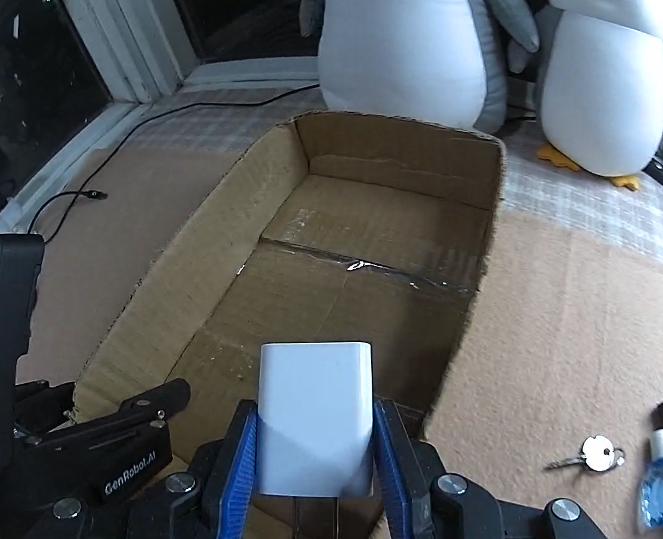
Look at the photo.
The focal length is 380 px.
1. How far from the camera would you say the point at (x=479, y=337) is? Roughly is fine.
22 centimeters
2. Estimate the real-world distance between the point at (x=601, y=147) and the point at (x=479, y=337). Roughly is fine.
20 centimeters
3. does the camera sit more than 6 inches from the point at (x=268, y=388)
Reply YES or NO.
NO
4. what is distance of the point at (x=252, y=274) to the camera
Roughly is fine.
27 centimeters
